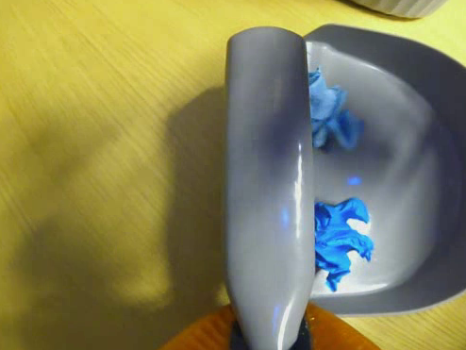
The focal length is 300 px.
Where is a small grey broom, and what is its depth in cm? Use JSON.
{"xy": [268, 181], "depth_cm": 10.6}
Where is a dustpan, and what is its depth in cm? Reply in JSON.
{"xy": [424, 172], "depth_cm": 20.0}
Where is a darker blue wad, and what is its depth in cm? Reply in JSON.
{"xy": [340, 238], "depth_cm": 17.4}
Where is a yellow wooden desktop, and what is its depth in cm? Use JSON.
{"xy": [47, 153], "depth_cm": 17.3}
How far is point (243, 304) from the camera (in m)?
0.10
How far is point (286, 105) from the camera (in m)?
0.11
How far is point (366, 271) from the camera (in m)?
0.18
